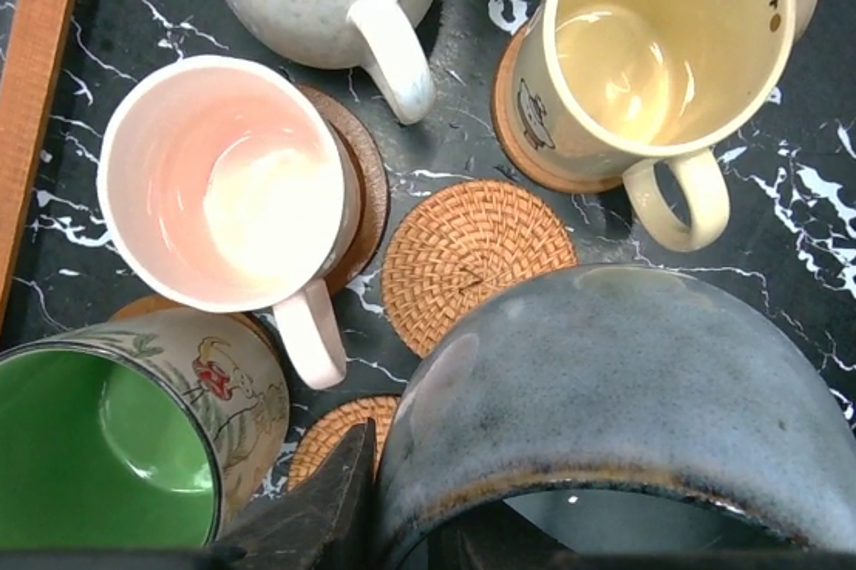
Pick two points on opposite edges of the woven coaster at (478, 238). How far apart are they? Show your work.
True span ≈ 9.3 cm
Opposite edges: (386, 302), (545, 204)
Span in the image = √((545 - 386)² + (302 - 204)²) = 187 px
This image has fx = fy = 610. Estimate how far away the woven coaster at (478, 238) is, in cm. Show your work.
Distance = focal length × true span / span in the image = 610 × 9.3 / 187 = 30.3 cm
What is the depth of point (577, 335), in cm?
10.0
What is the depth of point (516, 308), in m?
0.113
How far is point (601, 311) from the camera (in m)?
0.104
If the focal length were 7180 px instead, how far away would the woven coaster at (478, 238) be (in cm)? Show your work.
Distance = focal length × true span / span in the image = 7180 × 9.3 / 187 = 357.1 cm
